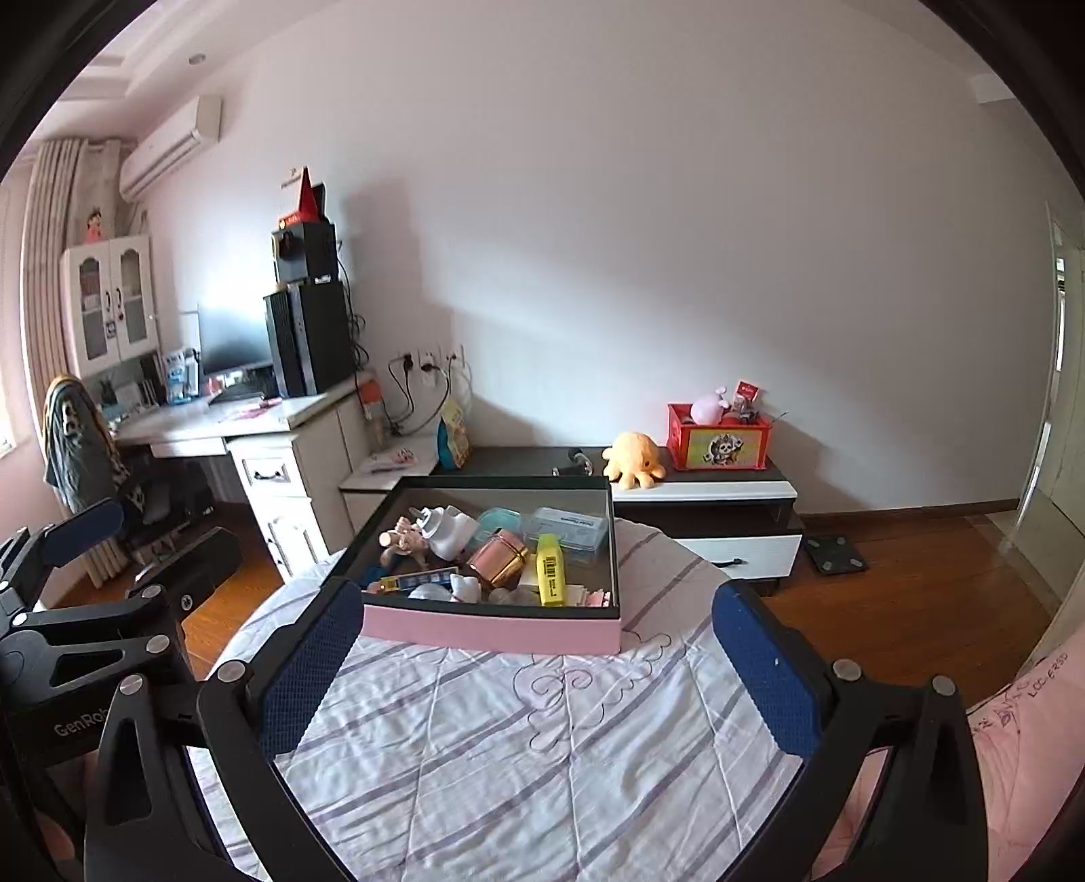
distance camera the low black-and-white cabinet at (706, 489)
Round it.
Approximately 119 cm.
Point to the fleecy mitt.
Not in frame.
Locate a yellow highlighter with one point.
(551, 570)
What's the camera's distance to the yellow plush at (633, 458)? Round it.
Approximately 122 cm.
Give the pixel coordinates of a red crate.
(719, 442)
